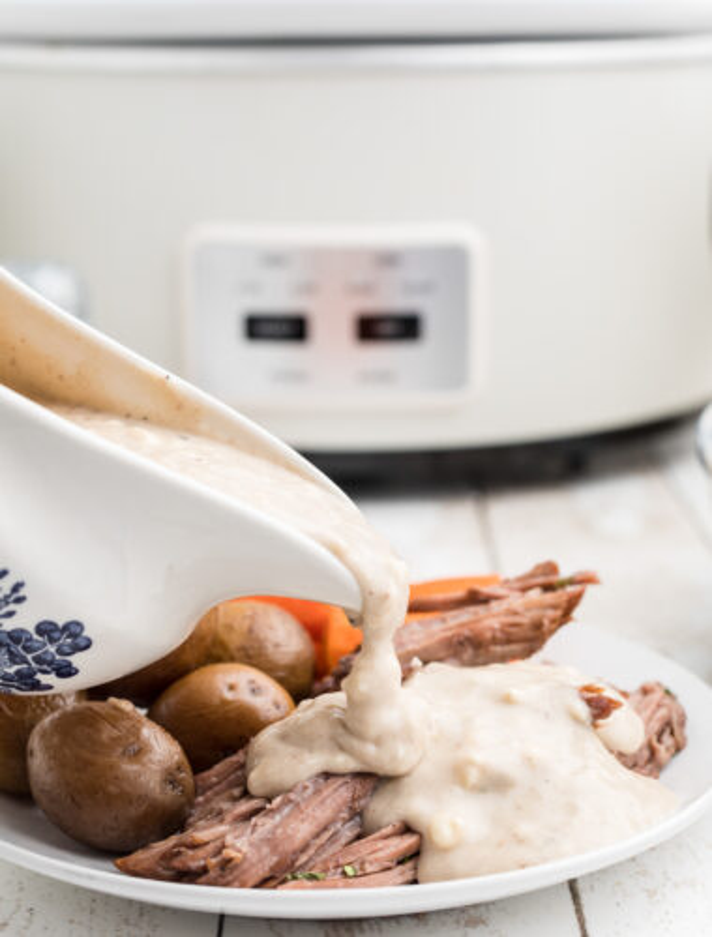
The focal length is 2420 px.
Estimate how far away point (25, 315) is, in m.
0.728
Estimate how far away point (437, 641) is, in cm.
78.8
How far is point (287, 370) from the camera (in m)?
1.103
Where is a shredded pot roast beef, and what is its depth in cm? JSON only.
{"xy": [336, 804], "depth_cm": 70.5}
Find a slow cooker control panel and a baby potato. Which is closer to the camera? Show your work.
Slow cooker control panel: at (330, 317), depth ≈ 109.5 cm
Baby potato: at (109, 774), depth ≈ 70.9 cm
Depths: 70.9 < 109.5
Closer: baby potato
